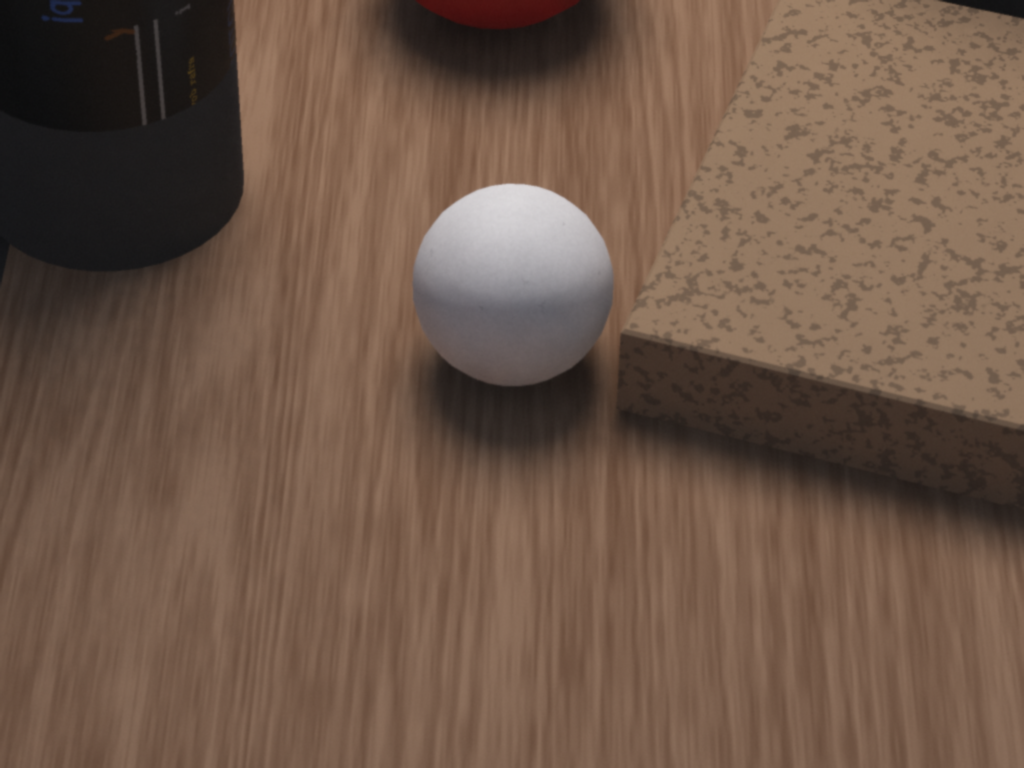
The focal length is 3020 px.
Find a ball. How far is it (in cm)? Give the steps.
Location: (513, 285)
Endpoints: (513, 184), (513, 385)
Size in pixels = 385 − 184 = 201 px
Physical size ≈ 4.2 cm
Distance = focal length × physical size ÷ size in pixels = 3020 × 4.2 ÷ 201 = 63.1 cm
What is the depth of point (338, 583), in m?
0.609
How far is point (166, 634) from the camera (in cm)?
59.8
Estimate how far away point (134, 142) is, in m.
0.653
